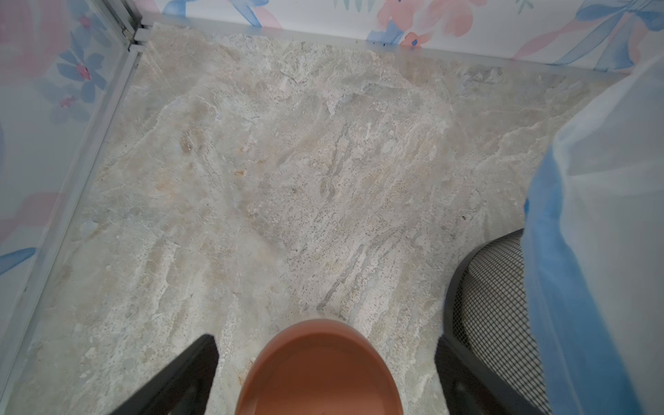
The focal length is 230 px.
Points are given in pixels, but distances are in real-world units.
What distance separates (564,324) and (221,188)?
274mm

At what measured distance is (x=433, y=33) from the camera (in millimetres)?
341

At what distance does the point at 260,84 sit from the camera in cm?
30.3

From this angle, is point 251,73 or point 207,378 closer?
point 207,378

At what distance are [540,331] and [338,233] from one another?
171mm

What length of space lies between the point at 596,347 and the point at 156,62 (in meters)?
0.452

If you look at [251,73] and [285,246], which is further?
[251,73]

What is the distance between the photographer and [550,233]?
102mm

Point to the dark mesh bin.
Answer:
[495,305]

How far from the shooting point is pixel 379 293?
0.764 ft

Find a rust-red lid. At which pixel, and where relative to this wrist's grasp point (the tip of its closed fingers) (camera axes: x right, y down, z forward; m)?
[320, 370], offset (-0.003, 0.021, 0.016)

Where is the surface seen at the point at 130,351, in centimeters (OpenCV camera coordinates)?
(-17.6, 11.8, 20.7)

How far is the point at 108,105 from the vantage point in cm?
31.1

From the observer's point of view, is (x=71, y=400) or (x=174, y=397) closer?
(x=174, y=397)

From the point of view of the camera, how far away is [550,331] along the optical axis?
3.65 inches

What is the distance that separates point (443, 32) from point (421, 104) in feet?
0.420

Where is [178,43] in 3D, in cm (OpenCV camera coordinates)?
(-20.3, -21.5, 31.7)

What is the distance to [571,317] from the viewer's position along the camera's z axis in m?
0.087

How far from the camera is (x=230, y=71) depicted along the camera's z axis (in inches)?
12.06
